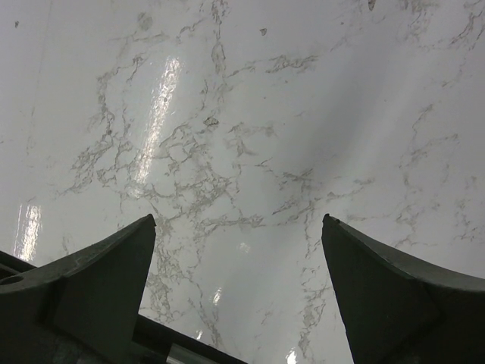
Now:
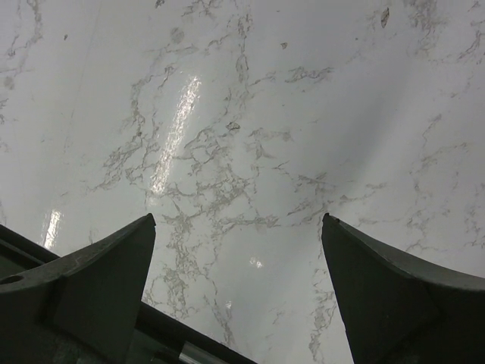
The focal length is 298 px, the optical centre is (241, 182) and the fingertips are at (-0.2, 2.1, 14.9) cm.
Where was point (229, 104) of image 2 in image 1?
[205, 98]
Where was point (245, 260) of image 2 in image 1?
[229, 261]
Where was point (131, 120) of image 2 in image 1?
[99, 118]
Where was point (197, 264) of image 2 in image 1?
[180, 267]
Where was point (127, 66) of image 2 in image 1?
[91, 57]
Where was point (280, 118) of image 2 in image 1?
[262, 112]
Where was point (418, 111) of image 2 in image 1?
[408, 102]
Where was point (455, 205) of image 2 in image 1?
[445, 198]
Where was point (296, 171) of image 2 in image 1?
[281, 168]
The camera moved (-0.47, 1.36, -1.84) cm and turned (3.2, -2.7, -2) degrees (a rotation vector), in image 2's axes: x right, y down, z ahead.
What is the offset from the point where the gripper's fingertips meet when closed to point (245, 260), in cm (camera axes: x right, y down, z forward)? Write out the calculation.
In image 1: (229, 261)
Lens distortion: small
With the camera's turn undone = (229, 261) rotated by (-3.2, 2.7, 2) degrees = (240, 279)
Disparity in y = 279 - 260 = 19 px
Pixels from centre = 279 - 182 = 97 px
Depth = (focal length * move down - pixels from centre * move ahead) / disparity = (298 * 1.36 - 97 * (-1.84)) / 19 = (405.28 - (-178.48)) / 19 = 583.76 / 19 = 30.7 cm
Right of the camera = (x - centre x) * depth / focal length = (245 - 241) * 30.7 / 298 = 0.4 cm
Down from the camera = (y - centre y) * depth / focal length = (260 - 182) * 30.7 / 298 = 8.0 cm
Offset = (right, down, depth) - fingertips = (0.4, 8.0, 30.7) - (-0.2, 2.1, 14.9) = (0.6, 5.9, 15.8) cm
Between the fingers? no
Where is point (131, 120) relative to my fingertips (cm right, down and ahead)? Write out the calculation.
In image 1: (99, 118)
Lens distortion: small
With the camera's turn undone = (99, 118) rotated by (-3.2, 2.7, 2) degrees = (119, 132)
Disparity in x = 119 - 131 = -12 px
Pixels from centre = 119 - 241 = -122 px
Depth = (focal length * move right - pixels from centre * move ahead) / disparity = (298 * (-0.47) - (-122) * (-1.84)) / (-12) = (-140.06 - 224.48) / (-12) = -364.54 / (-12) = 30.4 cm
Right of the camera = (x - centre x) * depth / focal length = (131 - 241) * 30.4 / 298 = -11.2 cm
Down from the camera = (y - centre y) * depth / focal length = (120 - 182) * 30.4 / 298 = -6.3 cm
Offset = (right, down, depth) - fingertips = (-11.2, -6.3, 30.4) - (-0.2, 2.1, 14.9) = (-11.0, -8.4, 15.5) cm
Between the fingers? no
